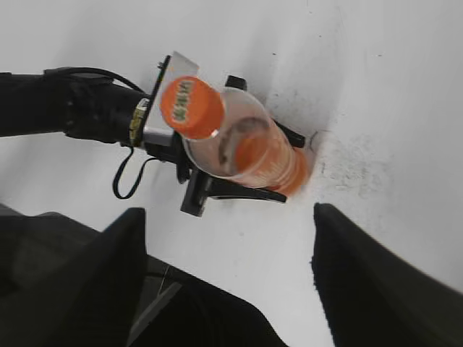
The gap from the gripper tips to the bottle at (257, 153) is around 10.4 centimetres.
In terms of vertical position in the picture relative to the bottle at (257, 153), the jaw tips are further down.
